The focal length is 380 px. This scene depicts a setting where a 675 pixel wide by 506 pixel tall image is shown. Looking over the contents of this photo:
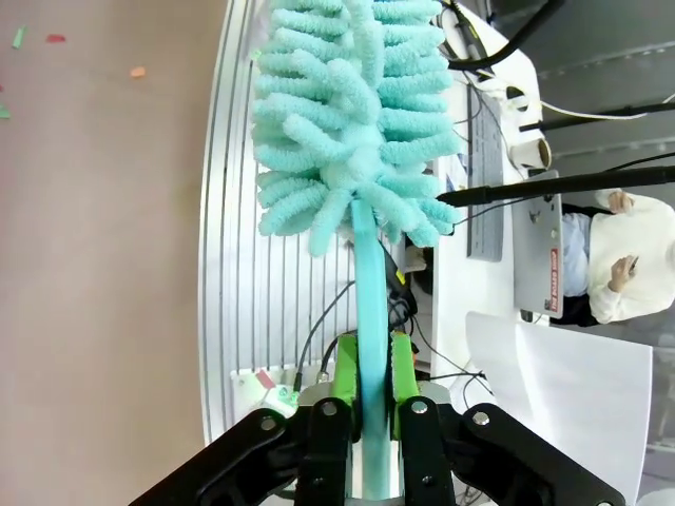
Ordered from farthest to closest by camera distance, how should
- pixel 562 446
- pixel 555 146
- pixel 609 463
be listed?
pixel 555 146 → pixel 562 446 → pixel 609 463

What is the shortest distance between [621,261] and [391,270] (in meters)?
0.854

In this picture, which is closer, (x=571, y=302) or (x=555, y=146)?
(x=571, y=302)

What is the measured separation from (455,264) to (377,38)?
2.451 ft

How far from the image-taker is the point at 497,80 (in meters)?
0.943

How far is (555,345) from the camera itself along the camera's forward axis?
52.2 cm

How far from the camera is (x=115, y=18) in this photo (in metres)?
0.395

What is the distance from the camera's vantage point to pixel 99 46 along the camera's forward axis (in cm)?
38.8

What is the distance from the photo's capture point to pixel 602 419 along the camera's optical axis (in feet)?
1.613

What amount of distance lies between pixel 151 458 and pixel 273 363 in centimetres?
30.4

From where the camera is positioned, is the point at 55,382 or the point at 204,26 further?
the point at 204,26

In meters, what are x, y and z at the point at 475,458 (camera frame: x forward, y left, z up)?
(0.098, -0.041, -0.059)

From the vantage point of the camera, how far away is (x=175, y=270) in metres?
0.466

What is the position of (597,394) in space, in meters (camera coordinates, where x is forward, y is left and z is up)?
(0.484, -0.414, -0.217)

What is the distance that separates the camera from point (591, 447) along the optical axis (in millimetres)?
542

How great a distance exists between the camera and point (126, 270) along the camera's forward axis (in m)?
0.427

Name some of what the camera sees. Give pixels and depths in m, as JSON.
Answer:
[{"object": "flat handle", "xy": [372, 316], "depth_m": 0.137}]

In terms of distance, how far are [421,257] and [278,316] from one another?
34.4 cm
